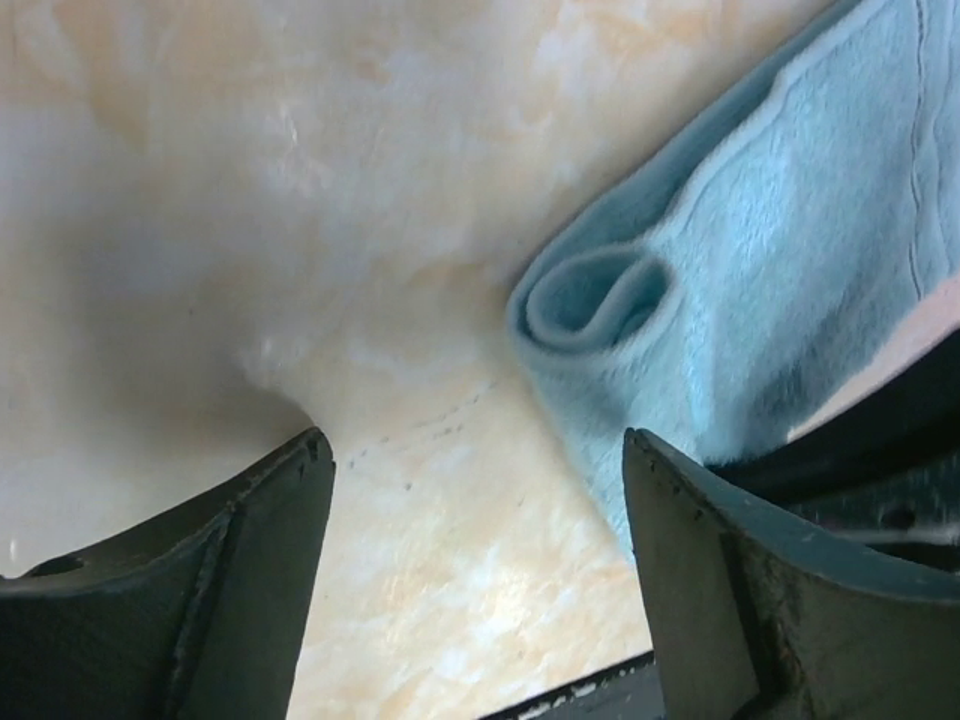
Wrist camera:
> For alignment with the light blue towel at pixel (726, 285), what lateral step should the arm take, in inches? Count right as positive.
3.0
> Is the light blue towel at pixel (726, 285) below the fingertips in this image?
No.
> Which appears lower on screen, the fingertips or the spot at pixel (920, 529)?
The spot at pixel (920, 529).
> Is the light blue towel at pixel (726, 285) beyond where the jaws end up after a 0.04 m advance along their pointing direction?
Yes.
